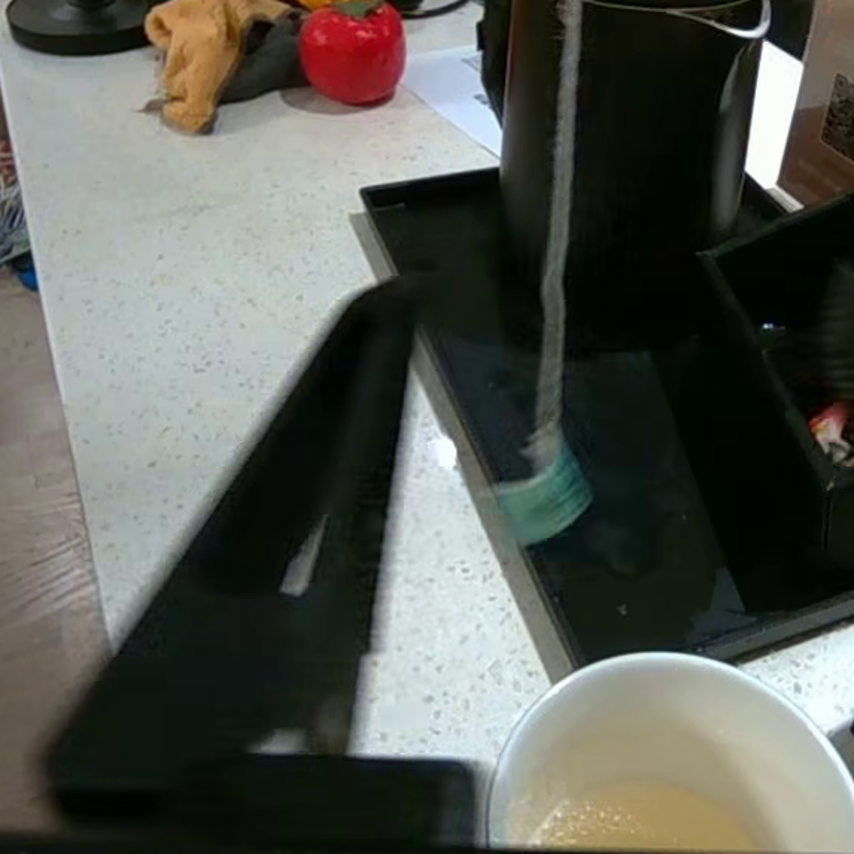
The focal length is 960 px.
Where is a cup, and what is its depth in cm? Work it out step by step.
Position in the image: (662, 757)
Opposite edges: (503, 748), (839, 758)
Span in pixels = sqrt((839 - 503)**2 + (758 - 748)**2) = 336 px
Real span ~ 8.2 cm
Depth = focal length * real span / span in pixels = 960 * 8.2 / 336 = 23.4 cm
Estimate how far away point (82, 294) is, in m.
0.551
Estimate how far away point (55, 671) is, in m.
1.274
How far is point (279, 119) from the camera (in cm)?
71.9
